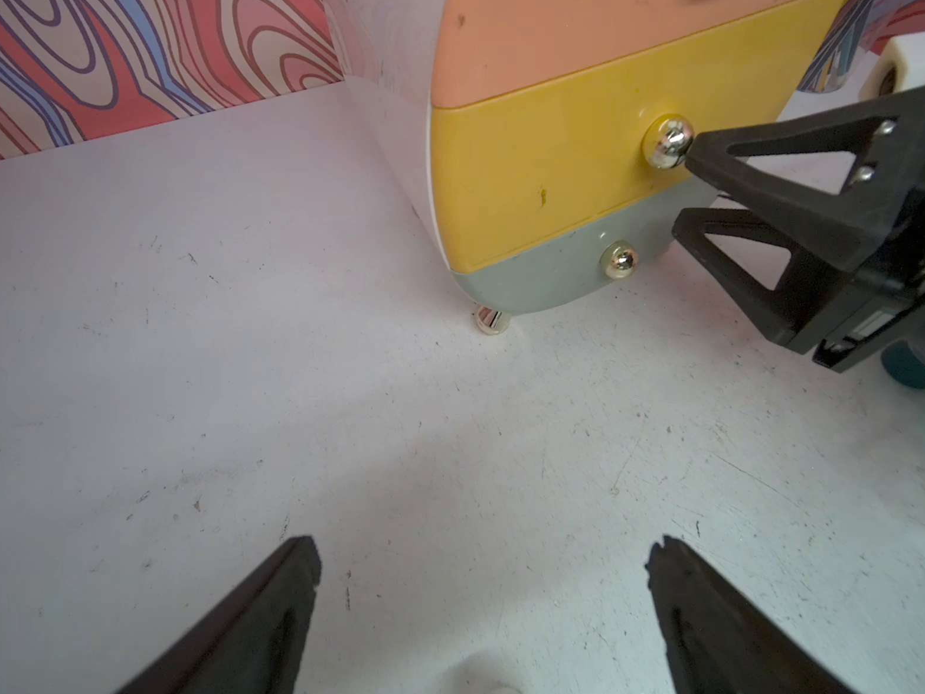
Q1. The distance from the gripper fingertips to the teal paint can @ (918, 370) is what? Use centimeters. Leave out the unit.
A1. 33.6

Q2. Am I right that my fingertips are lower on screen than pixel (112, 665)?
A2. no

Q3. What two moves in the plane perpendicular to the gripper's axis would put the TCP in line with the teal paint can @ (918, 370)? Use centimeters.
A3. right by 29.0, then down by 5.0

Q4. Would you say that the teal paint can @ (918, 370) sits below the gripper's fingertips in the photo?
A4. no

